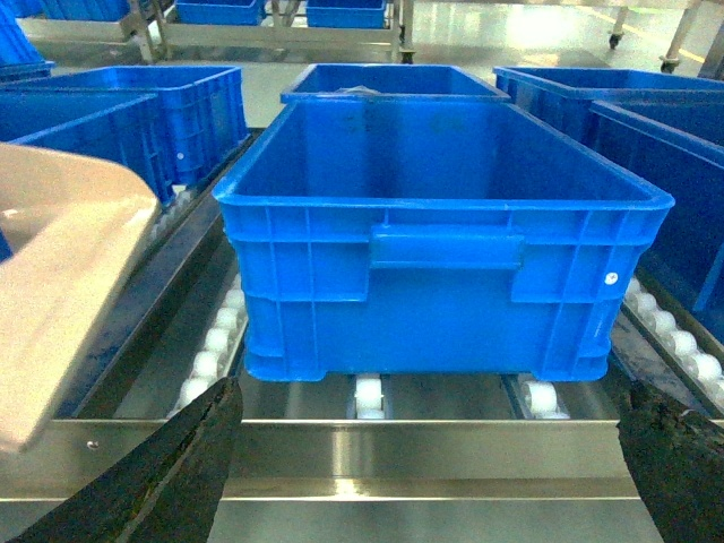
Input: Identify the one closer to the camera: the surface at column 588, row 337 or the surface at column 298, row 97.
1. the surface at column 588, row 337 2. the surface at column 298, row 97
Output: 1. the surface at column 588, row 337
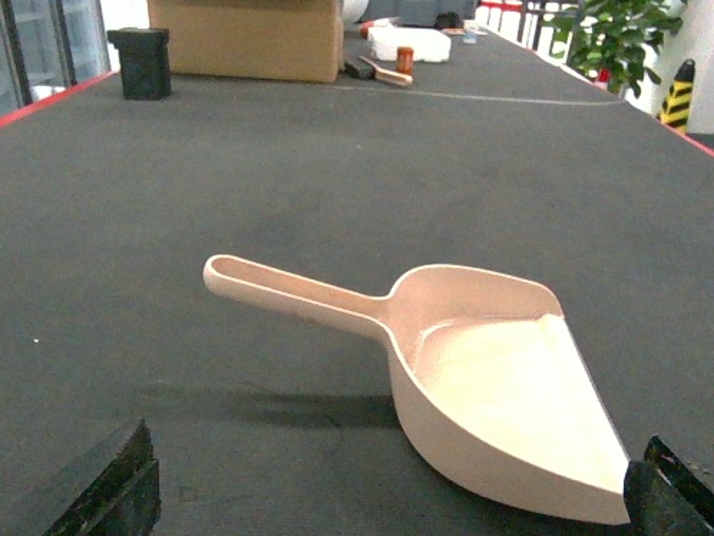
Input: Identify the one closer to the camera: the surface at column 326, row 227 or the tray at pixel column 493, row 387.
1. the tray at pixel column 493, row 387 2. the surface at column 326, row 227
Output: 1. the tray at pixel column 493, row 387
